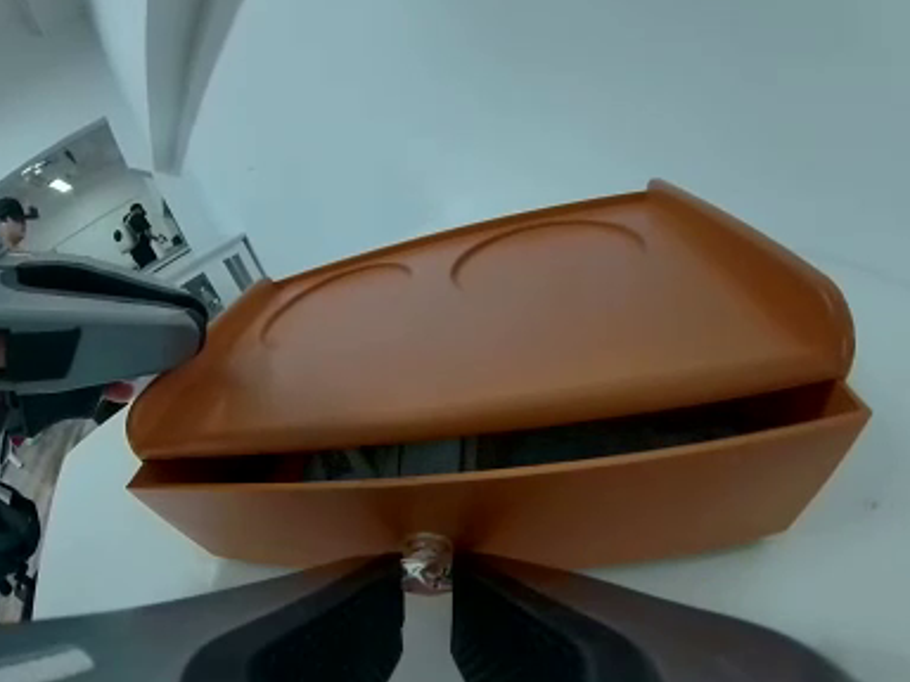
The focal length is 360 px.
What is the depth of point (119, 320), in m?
0.106
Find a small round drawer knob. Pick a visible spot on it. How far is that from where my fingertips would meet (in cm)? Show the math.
Where the fingertips would meet: pixel (415, 552), depth ~ 10.7 cm
Small round drawer knob: pixel (425, 560), depth ~ 10.4 cm
Ahead = object depth - fingertip depth = 10.4 - 10.7 = -0.3 cm
Right of the fingertips ~ 0.3 cm
Down from the fingertips ~ 0.2 cm
Total distance = sqrt(ahead**2 + right**2 + down**2) = sqrt((-0.3)**2 + 0.3**2 + 0.2**2) = 0.5 cm
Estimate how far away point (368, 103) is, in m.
0.495
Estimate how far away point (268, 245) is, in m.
1.484
